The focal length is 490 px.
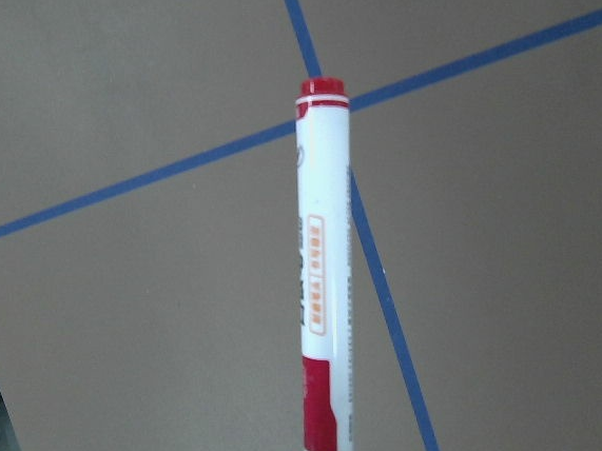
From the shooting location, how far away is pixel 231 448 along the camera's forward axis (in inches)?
16.80

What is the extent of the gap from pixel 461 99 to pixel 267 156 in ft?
0.487

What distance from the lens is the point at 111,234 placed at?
42.9 centimetres

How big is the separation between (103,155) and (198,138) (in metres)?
0.091

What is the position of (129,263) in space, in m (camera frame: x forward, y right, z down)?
(0.428, -0.151, 0.034)

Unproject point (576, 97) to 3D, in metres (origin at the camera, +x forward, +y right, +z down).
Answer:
(0.329, 0.183, -0.085)

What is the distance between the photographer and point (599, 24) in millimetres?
320

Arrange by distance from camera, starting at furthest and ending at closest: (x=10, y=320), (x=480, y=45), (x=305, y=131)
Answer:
1. (x=10, y=320)
2. (x=480, y=45)
3. (x=305, y=131)

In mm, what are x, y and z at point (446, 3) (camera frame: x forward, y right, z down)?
(340, 101, -154)

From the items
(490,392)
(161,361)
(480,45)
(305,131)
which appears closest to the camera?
(305,131)

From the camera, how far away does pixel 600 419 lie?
0.350m

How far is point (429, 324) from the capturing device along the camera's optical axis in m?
0.371

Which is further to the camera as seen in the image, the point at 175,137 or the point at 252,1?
the point at 175,137

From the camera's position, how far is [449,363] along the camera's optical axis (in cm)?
37.1

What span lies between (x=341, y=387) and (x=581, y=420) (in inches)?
12.27

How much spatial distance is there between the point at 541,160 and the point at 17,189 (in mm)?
440

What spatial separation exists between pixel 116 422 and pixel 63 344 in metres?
0.088

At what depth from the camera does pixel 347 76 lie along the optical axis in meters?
0.363

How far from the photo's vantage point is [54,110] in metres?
0.427

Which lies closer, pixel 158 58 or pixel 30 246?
pixel 158 58

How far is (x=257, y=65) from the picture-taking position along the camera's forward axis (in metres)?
0.378

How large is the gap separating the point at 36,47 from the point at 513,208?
414 mm
